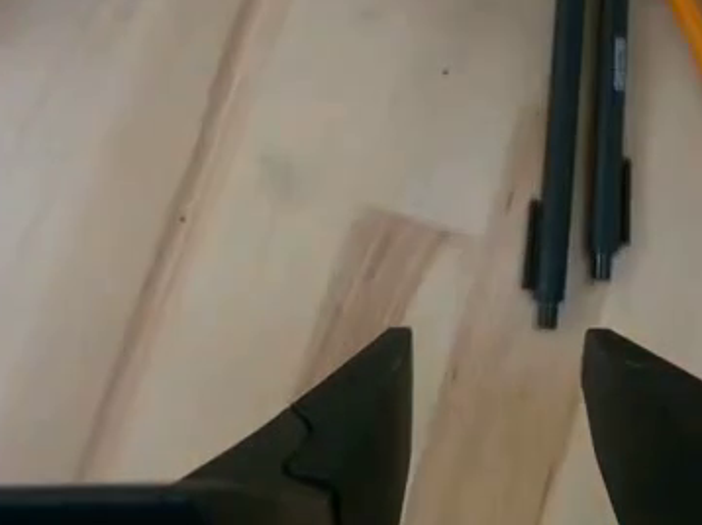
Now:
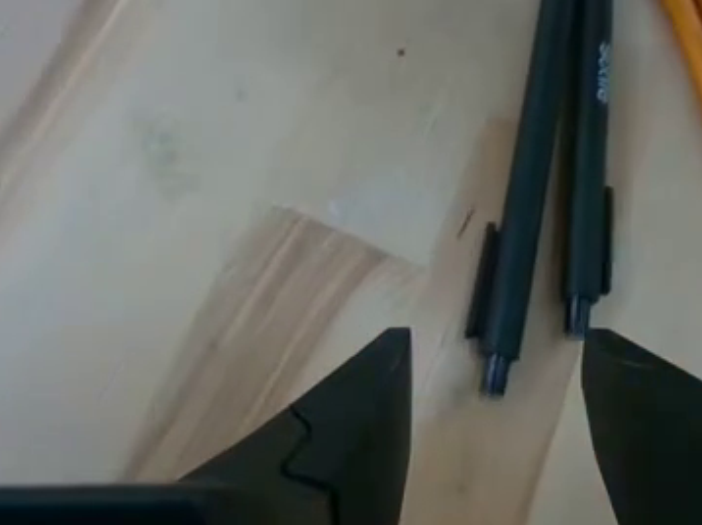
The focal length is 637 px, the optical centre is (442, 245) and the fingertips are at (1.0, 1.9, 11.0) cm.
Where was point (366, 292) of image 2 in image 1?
[439, 263]
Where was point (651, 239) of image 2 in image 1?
[666, 192]
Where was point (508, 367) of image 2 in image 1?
[557, 306]
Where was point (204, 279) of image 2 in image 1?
[325, 266]
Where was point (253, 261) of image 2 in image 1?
[357, 249]
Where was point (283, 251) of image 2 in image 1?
[377, 239]
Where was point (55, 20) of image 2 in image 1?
[201, 90]
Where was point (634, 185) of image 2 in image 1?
[648, 149]
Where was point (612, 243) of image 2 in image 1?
[632, 201]
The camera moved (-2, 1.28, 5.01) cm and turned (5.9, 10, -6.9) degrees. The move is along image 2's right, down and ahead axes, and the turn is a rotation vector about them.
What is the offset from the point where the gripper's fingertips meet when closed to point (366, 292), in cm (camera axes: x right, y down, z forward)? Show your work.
Match in image 1: (439, 263)
Lens distortion: small
With the camera's turn undone = (439, 263) rotated by (-5.9, -10, 6.9) degrees = (320, 323)
Parallax in x = 320 - 366 = -46 px
Pixels from centre = 320 - 442 = -122 px
Depth = (focal length * move right - pixels from centre * move ahead) / parallax = (637 * (-2) - (-122) * 5.01) / (-46) = (-1274 - (-611.22)) / (-46) = -662.78 / (-46) = 14.4 cm
Right of the camera = (x - centre x) * depth / focal length = (366 - 442) * 14.4 / 637 = -1.7 cm
Down from the camera = (y - centre y) * depth / focal length = (292 - 245) * 14.4 / 637 = 1.1 cm
Offset = (right, down, depth) - fingertips = (-1.7, 1.1, 14.4) - (1.0, 1.9, 11.0) = (-2.7, -0.8, 3.4) cm
Between the fingers? no
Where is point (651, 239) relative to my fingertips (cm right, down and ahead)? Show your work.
Match in image 1: (666, 192)
Lens distortion: small
With the camera's turn undone = (666, 192) rotated by (-5.9, -10, 6.9) degrees = (548, 278)
Parallax in x = 548 - 651 = -103 px
Pixels from centre = 548 - 442 = 106 px
Depth = (focal length * move right - pixels from centre * move ahead) / parallax = (637 * (-2) - 106 * 5.01) / (-103) = (-1274 - 531.06) / (-103) = -1805.06 / (-103) = 17.5 cm
Right of the camera = (x - centre x) * depth / focal length = (651 - 442) * 17.5 / 637 = 5.7 cm
Down from the camera = (y - centre y) * depth / focal length = (239 - 245) * 17.5 / 637 = -0.2 cm
Offset = (right, down, depth) - fingertips = (5.7, -0.2, 17.5) - (1.0, 1.9, 11.0) = (4.7, -2.1, 6.5) cm
Between the fingers? no
